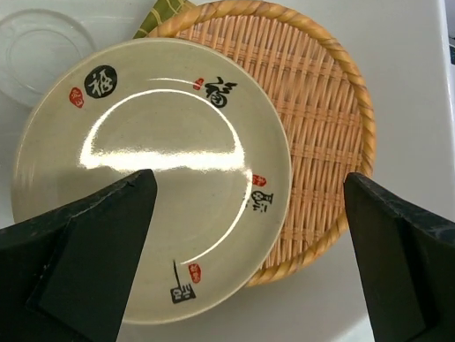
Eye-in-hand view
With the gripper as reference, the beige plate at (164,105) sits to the left.
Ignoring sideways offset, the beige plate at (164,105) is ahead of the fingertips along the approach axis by 0.058 m.
